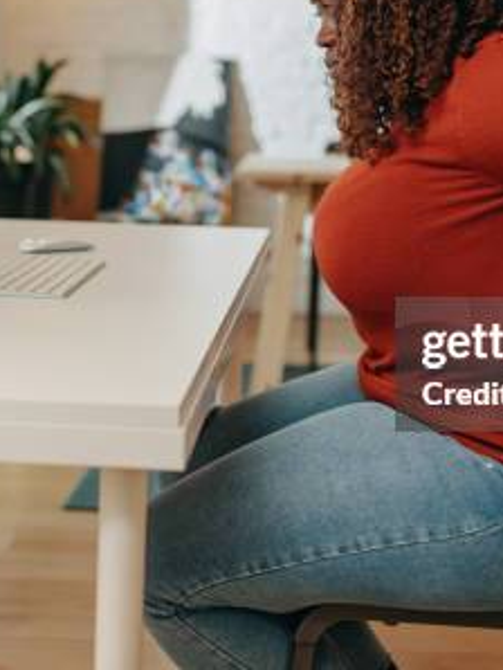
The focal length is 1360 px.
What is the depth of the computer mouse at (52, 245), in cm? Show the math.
Edge pixels: (19, 246), (93, 246)
Real size ≈ 10.9 cm
Size in the image = 93 − 19 = 74 px
Depth = focal length × real size ÷ size in the image = 1360 × 10.9 ÷ 74 = 200.3 cm
